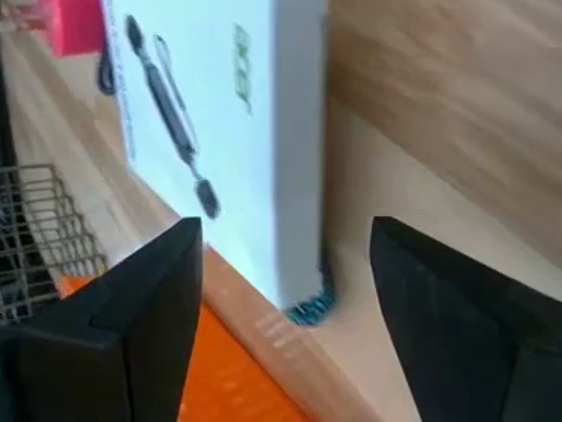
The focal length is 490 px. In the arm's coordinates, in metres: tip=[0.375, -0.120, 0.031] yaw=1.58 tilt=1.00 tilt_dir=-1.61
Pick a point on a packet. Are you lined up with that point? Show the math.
Packet: pixel (212, 105)
Spot straight below the gripper: (398, 205)
Error right in the image ≈ -0.037 m
Error up in the image ≈ 0.024 m
Image right, in the arm's axes = (cos(yaw), sin(yaw)) = (cos(1.58), sin(1.58)) = (-0.009, 1.000)
Image up, in the arm's axes = (-sin(yaw), cos(yaw)) = (-1.000, -0.009)
Move = error right × image right + error up × image up = -0.037 × (-0.009, 1.000) + 0.024 × (-1.000, -0.009) = (-0.024, -0.037) m
Goal = tip + move = (0.375, -0.120) + (-0.024, -0.037) = (0.351, -0.157) m
Distance to move = √((-0.024)² + (-0.037)²) = 0.044 m
Lined up (within 0.02 m)? 0.044 ≥ 0.02, so no
